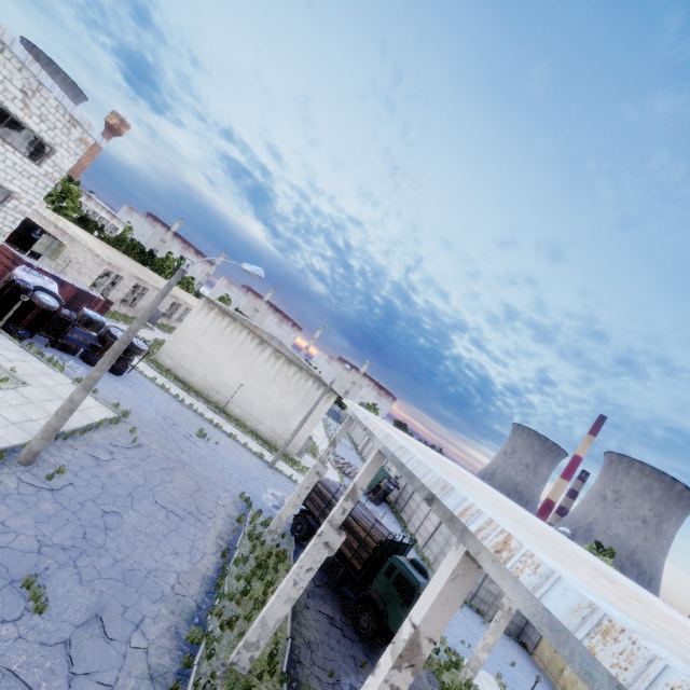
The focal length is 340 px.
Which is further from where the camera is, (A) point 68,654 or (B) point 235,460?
(B) point 235,460

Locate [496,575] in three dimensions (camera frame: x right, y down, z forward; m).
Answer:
(1.80, 2.74, 4.11)

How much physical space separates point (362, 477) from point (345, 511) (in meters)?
1.18

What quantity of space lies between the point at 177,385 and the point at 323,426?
4574cm

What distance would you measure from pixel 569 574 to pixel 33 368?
2325 cm

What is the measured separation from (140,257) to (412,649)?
82.5 meters

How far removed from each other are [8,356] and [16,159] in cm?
932

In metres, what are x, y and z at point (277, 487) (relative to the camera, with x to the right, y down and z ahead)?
(-4.93, 10.46, 25.25)

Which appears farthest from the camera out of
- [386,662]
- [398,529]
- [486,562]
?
[398,529]

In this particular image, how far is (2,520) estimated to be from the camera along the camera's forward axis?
9594 mm

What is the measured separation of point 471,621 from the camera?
27.1 meters

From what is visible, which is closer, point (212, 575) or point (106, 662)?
point (106, 662)

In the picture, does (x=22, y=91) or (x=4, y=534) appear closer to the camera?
(x=4, y=534)

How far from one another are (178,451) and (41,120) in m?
16.7

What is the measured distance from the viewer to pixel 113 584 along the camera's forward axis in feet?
33.0

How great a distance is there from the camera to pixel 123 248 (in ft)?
199

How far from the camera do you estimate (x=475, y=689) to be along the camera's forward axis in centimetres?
1781

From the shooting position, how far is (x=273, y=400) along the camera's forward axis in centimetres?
3372

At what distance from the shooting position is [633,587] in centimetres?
698

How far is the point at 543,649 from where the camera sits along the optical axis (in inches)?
1123

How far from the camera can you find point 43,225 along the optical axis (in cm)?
3316

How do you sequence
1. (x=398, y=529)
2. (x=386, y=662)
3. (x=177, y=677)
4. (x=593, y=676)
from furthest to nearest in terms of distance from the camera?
1. (x=398, y=529)
2. (x=177, y=677)
3. (x=386, y=662)
4. (x=593, y=676)

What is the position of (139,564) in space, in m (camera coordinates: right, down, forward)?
(-6.73, 7.18, 11.30)
